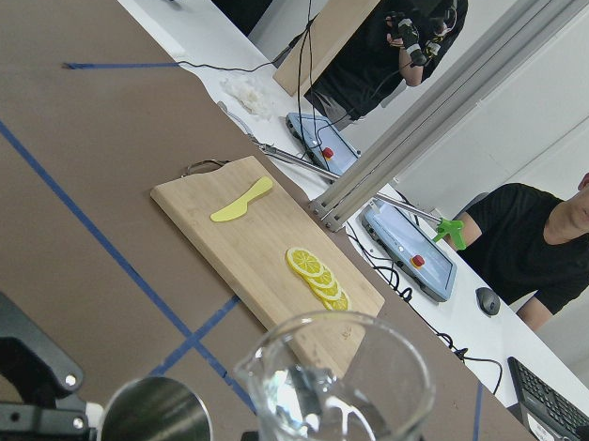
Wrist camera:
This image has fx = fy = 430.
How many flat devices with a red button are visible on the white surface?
Two devices.
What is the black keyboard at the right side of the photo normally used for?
It is normally used for typing text and commands into a computer.
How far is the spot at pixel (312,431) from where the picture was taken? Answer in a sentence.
The distance from the camera to the spot at pixel (312,431) is 13.4 cm.
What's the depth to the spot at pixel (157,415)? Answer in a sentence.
Looking through the camera, the spot at pixel (157,415) is about 18.9 cm away.
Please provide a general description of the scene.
A brown work surface marked with blue lines holds a wooden cutting board with a yellow knife and lemon slices on it. A clear glass and a metallic cylindrical vessel are in the foreground. Beyond them, people in black shirts are near a white surface with electronic equipment and cables.
